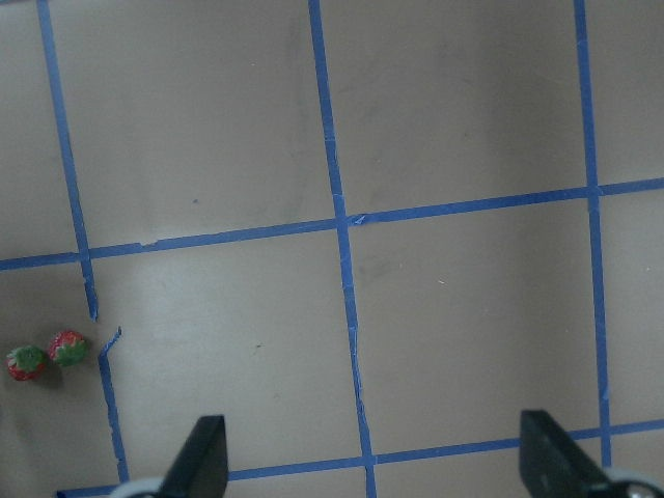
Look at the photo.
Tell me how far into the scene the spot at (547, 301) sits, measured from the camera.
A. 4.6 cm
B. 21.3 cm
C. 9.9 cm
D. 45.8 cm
D
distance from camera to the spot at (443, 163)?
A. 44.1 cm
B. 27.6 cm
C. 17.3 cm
A
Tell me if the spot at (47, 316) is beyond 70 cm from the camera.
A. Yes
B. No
B
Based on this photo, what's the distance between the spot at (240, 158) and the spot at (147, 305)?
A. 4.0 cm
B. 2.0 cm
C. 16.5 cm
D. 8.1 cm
C
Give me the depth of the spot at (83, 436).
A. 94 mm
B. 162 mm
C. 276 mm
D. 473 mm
D
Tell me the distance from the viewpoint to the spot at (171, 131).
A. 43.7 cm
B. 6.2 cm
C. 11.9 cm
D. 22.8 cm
A
